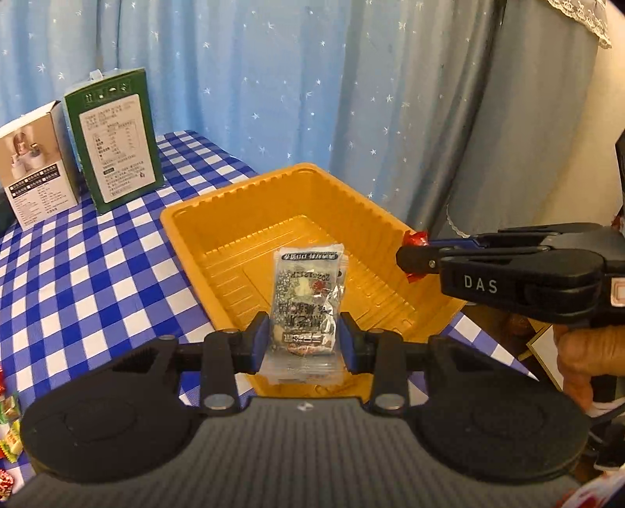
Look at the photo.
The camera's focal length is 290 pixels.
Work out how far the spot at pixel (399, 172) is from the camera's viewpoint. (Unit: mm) 1011 mm
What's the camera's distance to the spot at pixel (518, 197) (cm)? 83.3 cm
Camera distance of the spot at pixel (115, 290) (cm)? 28.2 cm
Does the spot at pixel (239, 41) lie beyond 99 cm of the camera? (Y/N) N
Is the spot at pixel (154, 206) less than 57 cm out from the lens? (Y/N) Y
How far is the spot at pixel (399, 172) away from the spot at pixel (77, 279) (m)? 1.014 m
